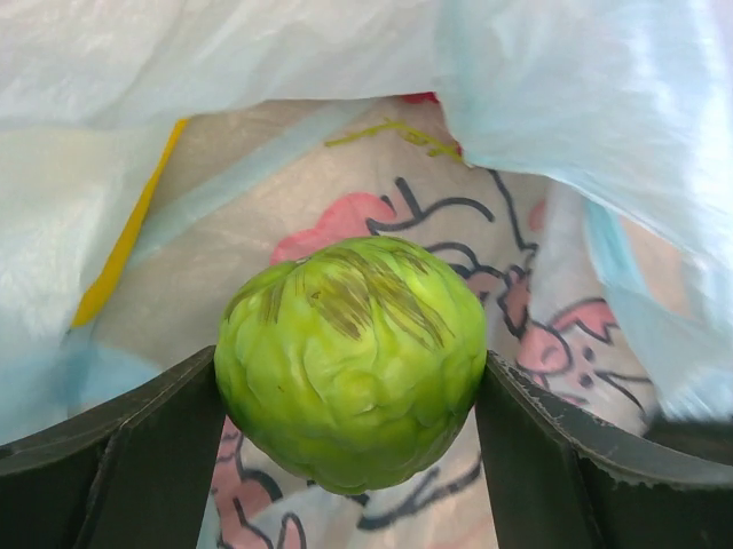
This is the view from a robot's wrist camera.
(1) Would the green fruit located at (351, 349) go between two walls 0.2 m apart?
Solution: yep
(2) From where this photo was taken, how far away is the green fruit located at (351, 349) (m)? Leave out the unit.
Solution: 0.106
